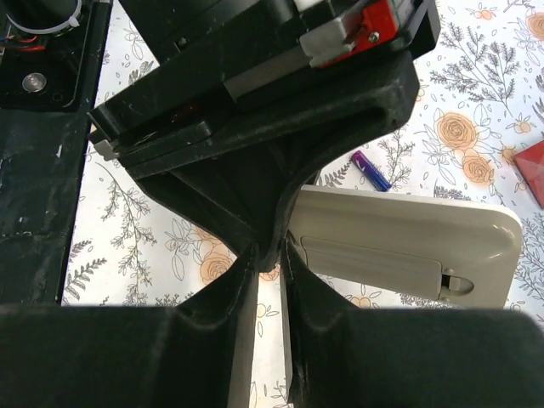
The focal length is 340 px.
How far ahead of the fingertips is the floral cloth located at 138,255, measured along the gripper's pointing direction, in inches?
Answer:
2.2 inches.
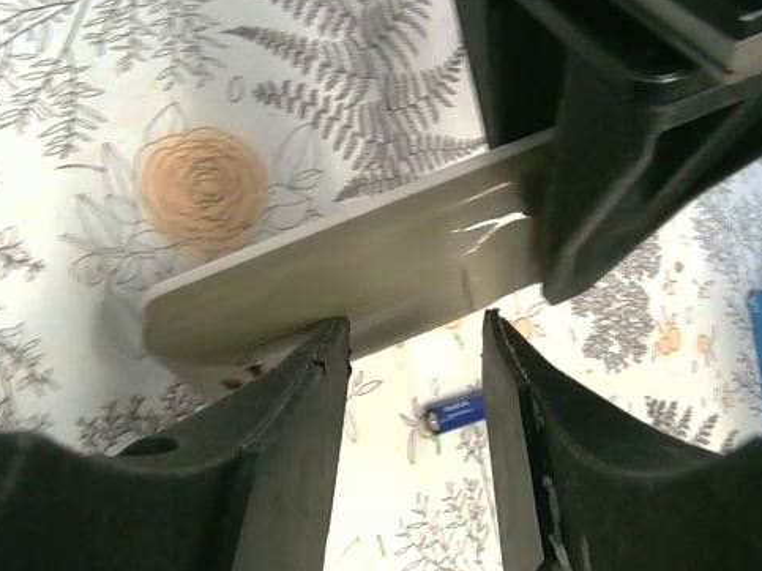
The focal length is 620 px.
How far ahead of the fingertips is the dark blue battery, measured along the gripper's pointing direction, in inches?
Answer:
0.7 inches.
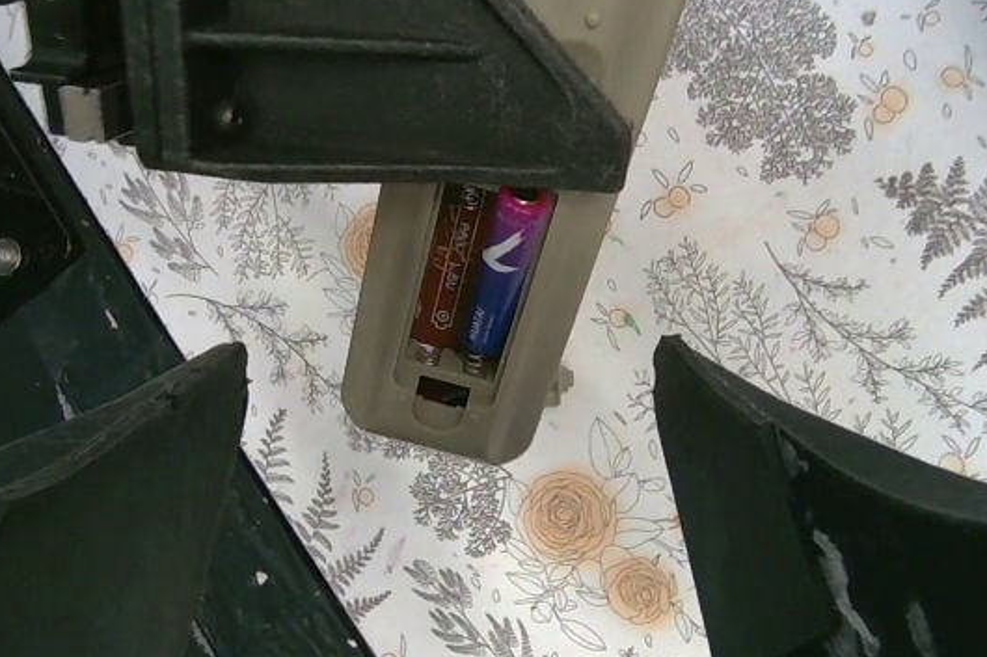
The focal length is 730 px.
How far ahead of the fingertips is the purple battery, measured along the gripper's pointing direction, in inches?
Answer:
0.8 inches.
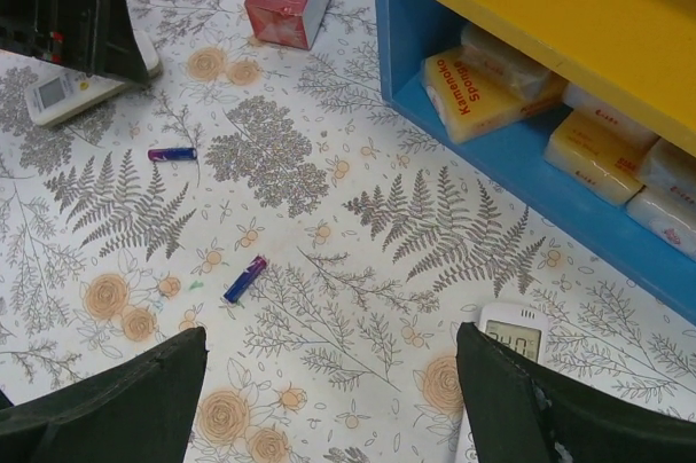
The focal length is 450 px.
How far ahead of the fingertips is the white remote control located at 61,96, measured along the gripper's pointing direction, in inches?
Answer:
12.4 inches.
